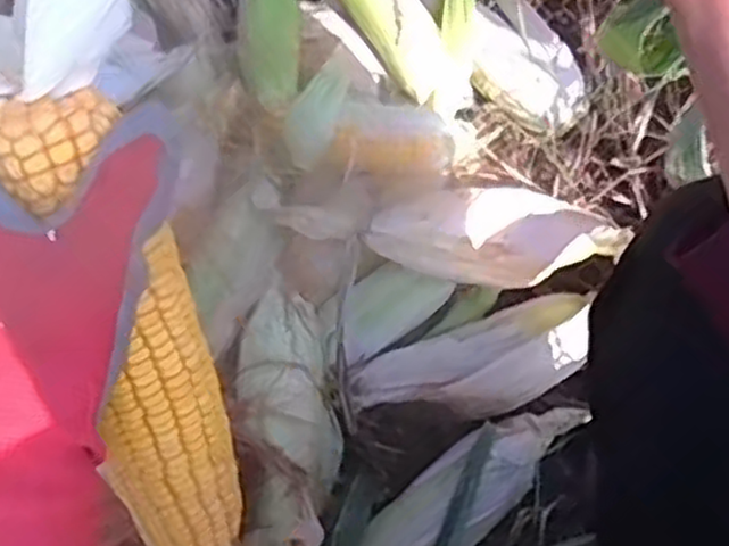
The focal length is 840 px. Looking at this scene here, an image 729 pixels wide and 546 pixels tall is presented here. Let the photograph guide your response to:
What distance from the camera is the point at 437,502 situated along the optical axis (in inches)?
26.52

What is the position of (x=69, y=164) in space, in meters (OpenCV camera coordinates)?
(-0.092, -0.034, 0.256)

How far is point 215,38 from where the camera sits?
78.1 cm

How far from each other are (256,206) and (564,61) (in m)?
0.321

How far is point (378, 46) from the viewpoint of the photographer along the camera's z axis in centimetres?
80.3

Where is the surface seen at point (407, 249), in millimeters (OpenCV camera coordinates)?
(36, -20, 713)

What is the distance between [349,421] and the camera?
0.686 m

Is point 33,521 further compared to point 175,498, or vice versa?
point 175,498

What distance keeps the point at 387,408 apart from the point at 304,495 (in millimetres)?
110

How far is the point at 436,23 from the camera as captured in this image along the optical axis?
31.28 inches

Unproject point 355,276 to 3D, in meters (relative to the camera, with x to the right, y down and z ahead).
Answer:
(-0.008, 0.003, 0.693)

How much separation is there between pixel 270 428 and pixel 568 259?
294 millimetres

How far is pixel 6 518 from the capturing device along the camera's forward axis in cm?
22.5

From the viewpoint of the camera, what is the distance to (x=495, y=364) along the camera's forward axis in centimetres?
69.0

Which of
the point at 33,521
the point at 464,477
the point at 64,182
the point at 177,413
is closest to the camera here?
the point at 33,521

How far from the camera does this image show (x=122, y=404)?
11.56 inches

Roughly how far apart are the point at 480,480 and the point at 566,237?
0.225 meters

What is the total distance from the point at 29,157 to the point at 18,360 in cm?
6.5

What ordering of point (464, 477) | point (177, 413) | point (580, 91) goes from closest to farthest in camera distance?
point (177, 413)
point (464, 477)
point (580, 91)

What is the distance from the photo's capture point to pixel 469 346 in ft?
2.383

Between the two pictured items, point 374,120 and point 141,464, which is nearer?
point 141,464

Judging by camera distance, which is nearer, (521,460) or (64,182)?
(64,182)

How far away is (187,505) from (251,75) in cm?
48.7
